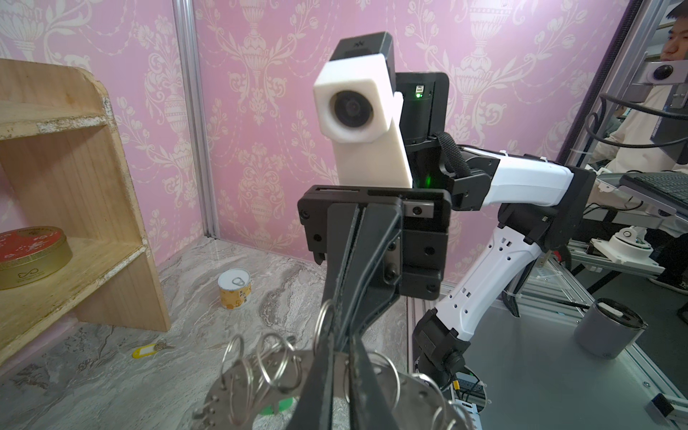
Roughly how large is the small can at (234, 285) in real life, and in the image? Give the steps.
Actual size ≈ 9.0 cm
Edges: (232, 269), (238, 306)
Apparent size = sqrt((238 - 232)^2 + (306 - 269)^2) = 37 px
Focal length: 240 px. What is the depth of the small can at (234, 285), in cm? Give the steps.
Distance = focal length * actual size / apparent size = 240 * 9.0 / 37 = 58.4 cm
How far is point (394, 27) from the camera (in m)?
0.561
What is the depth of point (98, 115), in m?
0.345
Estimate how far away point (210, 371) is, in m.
0.476
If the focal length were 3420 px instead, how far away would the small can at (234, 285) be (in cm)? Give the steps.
Distance = focal length * actual size / apparent size = 3420 * 9.0 / 37 = 831.9 cm
